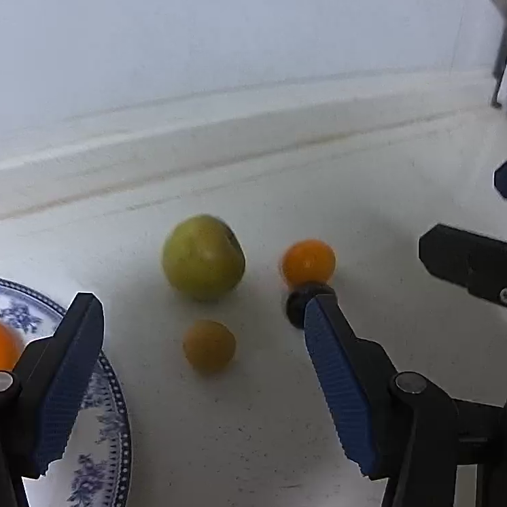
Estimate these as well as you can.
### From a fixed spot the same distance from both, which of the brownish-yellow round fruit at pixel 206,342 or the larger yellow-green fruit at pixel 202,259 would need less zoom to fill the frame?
The larger yellow-green fruit

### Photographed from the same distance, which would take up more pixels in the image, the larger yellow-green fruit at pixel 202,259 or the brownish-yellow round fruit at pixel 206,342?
The larger yellow-green fruit

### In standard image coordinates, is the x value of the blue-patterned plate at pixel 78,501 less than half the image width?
Yes

